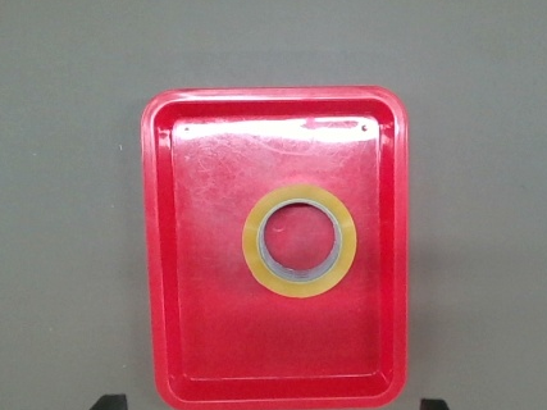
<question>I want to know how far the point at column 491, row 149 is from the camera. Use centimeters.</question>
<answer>51</answer>
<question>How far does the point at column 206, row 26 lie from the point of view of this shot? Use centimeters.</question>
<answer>52</answer>
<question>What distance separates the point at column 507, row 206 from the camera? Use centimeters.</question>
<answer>52</answer>
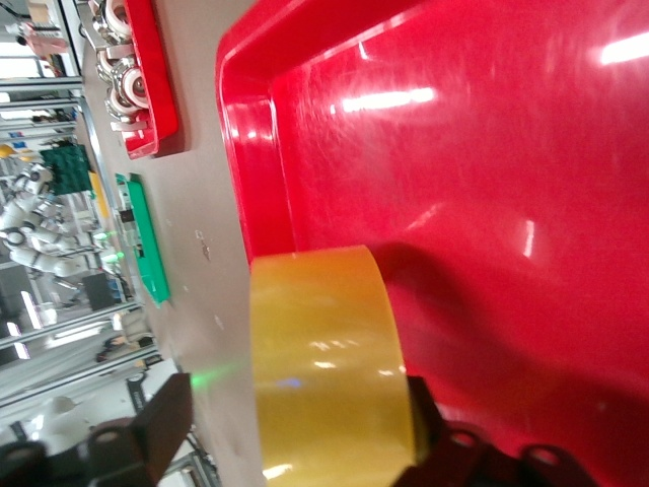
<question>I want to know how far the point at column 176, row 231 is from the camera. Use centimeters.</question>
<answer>66</answer>
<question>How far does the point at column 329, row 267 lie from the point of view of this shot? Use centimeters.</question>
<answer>16</answer>
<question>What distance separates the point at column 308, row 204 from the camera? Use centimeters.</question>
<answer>25</answer>
